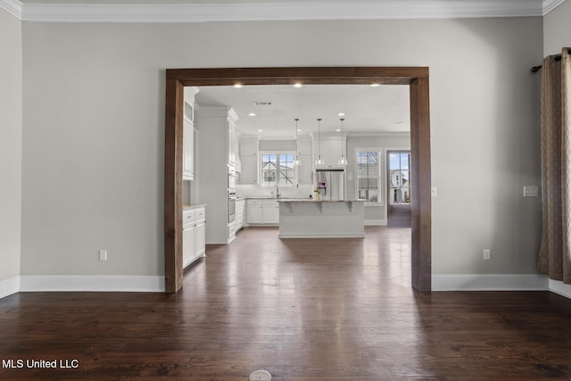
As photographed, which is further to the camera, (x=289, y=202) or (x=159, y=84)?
(x=289, y=202)

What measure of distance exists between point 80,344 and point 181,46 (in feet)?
9.39

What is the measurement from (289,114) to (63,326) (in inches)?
231

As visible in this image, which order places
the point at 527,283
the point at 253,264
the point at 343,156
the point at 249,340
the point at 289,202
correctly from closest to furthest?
1. the point at 249,340
2. the point at 527,283
3. the point at 253,264
4. the point at 289,202
5. the point at 343,156

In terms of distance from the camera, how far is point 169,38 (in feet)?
10.7

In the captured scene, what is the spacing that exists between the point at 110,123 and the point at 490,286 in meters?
4.37

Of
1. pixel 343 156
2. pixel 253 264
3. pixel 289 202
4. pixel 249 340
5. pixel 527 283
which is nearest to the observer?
pixel 249 340

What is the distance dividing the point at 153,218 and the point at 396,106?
18.0 feet

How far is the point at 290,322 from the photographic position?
2412 millimetres

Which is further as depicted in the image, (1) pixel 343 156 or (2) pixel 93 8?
(1) pixel 343 156

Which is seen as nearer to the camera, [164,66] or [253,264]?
[164,66]

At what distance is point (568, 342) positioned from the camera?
6.81 ft

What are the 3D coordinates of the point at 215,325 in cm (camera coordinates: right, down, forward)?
(-54, 105, 237)

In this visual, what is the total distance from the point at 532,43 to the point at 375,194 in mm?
6549

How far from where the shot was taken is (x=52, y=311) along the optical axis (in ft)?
8.71

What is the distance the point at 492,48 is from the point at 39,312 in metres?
5.04

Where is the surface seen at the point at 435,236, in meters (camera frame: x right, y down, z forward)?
(1.58, 0.49, 3.21)

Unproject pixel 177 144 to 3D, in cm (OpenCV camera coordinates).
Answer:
(-115, -48, 325)

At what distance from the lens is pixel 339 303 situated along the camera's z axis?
282 cm

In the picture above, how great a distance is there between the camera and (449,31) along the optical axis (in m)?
3.23

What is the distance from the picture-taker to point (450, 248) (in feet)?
10.5

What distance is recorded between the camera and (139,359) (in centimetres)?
189

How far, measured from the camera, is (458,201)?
321 centimetres
